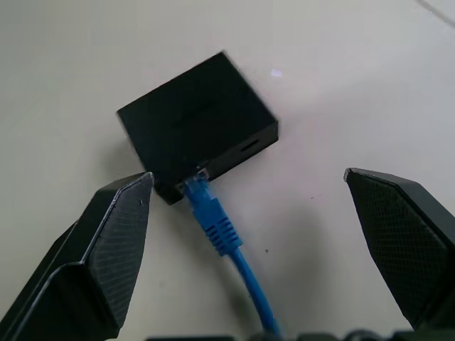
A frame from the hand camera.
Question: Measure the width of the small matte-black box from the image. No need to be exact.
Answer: About 56mm across.

